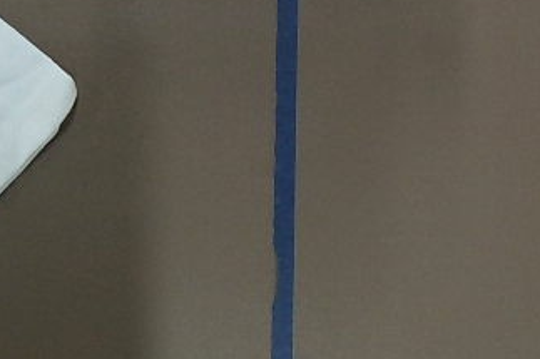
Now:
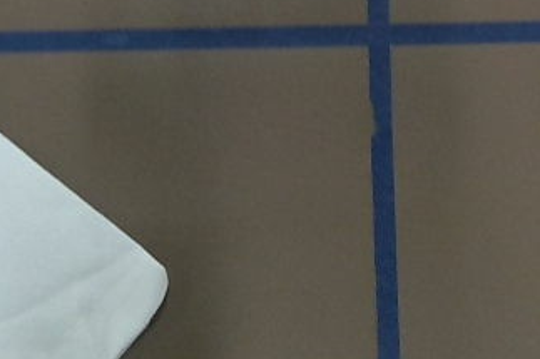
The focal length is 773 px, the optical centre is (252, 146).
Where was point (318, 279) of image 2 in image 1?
[220, 96]
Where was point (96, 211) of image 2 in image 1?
[9, 24]
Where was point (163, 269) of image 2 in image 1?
[71, 81]
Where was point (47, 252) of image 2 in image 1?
out of view
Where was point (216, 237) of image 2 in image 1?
[124, 54]
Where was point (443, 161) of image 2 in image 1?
out of view
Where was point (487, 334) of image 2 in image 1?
[377, 152]
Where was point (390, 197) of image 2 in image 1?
[292, 21]
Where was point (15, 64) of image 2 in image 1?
out of view
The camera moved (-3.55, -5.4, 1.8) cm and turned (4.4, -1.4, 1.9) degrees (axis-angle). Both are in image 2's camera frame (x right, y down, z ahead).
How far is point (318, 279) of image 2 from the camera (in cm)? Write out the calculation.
In image 1: (220, 96)
Lens distortion: small
With the camera's turn undone = (220, 96) rotated by (-4.4, 1.4, -1.9) degrees = (238, 156)
Shift in y = 156 − 279 = -123 px
Pixels from centre = 156 − 146 = 10 px
Depth = (focal length × move down − pixels from centre × move ahead) / shift = (773 × (-5.4) − 10 × 1.8) / (-123) = (-4174.2 − 18) / (-123) = -4192.2 / (-123) = 34.1 cm
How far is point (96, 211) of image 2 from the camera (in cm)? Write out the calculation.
In image 1: (9, 24)
Lens distortion: small
With the camera's turn undone = (9, 24) rotated by (-4.4, 1.4, -1.9) degrees = (29, 93)
Shift in y = 93 − 211 = -118 px
Pixels from centre = 93 − 146 = -53 px
Depth = (focal length × move down − pixels from centre × move ahead) / shift = (773 × (-5.4) − (-53) × 1.8) / (-118) = (-4174.2 − (-95.4)) / (-118) = -4078.8 / (-118) = 34.6 cm
